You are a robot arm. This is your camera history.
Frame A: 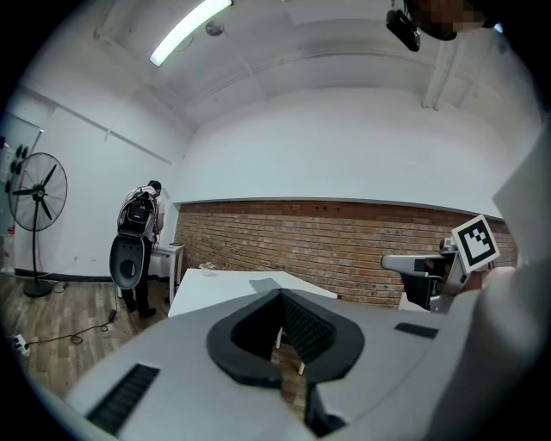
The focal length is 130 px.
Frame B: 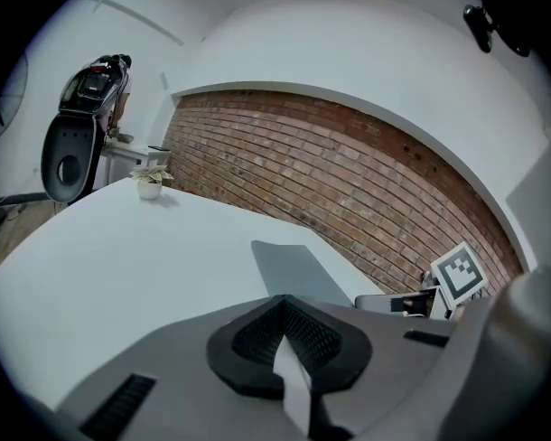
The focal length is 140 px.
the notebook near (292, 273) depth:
0.27 meters
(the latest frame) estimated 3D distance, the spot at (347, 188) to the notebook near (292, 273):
0.55 meters
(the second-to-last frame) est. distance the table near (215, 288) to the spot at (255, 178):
1.10 meters
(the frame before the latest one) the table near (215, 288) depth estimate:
0.58 meters
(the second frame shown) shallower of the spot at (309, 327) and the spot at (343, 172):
The spot at (309, 327)
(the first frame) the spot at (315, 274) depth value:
1.06 meters
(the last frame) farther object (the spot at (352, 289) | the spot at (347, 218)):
The spot at (347, 218)
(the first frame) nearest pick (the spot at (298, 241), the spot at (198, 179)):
The spot at (298, 241)
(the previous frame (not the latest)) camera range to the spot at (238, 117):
1.73 meters
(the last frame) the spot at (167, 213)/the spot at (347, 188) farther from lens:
The spot at (347, 188)
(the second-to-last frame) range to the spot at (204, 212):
1.78 meters
